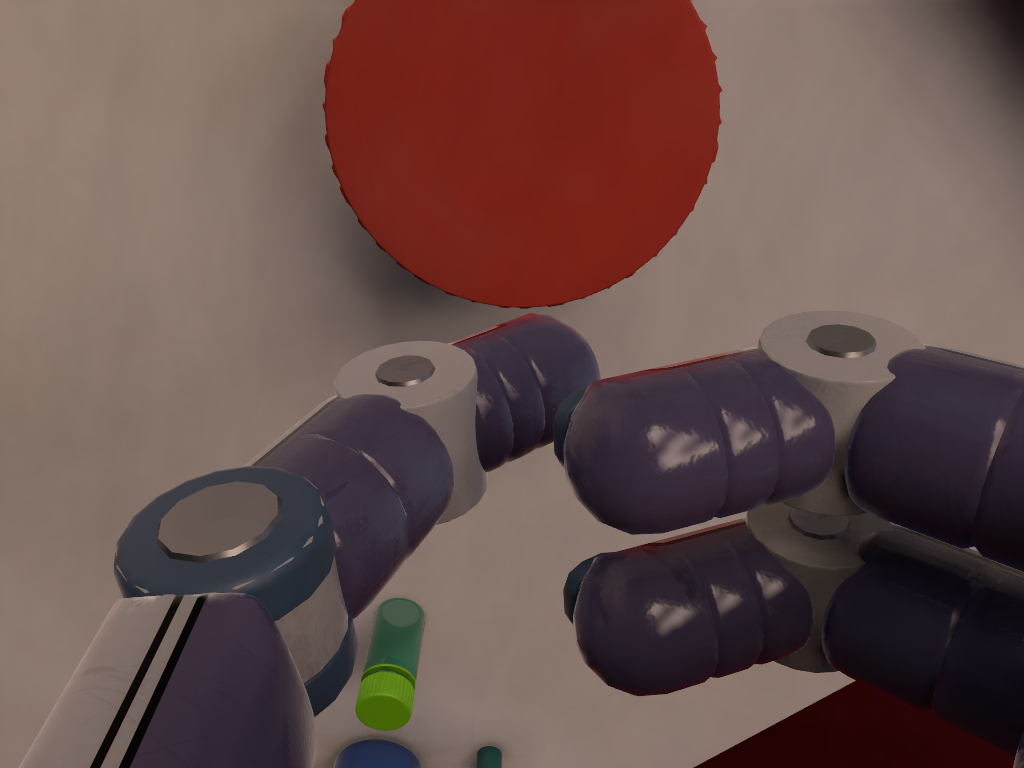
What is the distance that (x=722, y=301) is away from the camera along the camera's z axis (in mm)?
379

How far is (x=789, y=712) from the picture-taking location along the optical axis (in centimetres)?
51.7

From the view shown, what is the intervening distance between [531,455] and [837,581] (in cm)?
33.2

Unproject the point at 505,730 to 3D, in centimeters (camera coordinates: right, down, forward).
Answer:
(-0.4, 21.4, 53.1)

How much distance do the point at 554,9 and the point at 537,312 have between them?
0.518ft

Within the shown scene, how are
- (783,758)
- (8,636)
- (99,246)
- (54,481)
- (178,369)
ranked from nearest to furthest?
(99,246) < (178,369) < (54,481) < (8,636) < (783,758)

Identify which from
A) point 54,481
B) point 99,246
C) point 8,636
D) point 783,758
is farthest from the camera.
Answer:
point 783,758

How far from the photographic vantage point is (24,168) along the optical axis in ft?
1.163

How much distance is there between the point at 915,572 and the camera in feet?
0.295

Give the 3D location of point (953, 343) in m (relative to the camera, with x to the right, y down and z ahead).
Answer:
(0.199, -0.018, 0.387)

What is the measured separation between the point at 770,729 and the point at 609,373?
176.6 cm

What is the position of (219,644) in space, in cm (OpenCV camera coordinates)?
(-2.4, 2.1, 7.0)

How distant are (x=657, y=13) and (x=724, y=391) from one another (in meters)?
0.195

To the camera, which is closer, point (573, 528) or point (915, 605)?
point (915, 605)

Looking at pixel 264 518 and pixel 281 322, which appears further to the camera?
pixel 281 322

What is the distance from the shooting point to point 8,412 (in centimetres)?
41.7

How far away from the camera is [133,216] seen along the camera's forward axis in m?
0.364

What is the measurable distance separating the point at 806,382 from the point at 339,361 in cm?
33.4

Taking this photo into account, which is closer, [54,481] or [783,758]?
[54,481]

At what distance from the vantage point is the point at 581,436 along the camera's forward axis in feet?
0.272

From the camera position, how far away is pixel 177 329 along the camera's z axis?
39.2 centimetres

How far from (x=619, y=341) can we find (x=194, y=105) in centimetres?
20.3

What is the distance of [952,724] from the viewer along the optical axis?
88mm
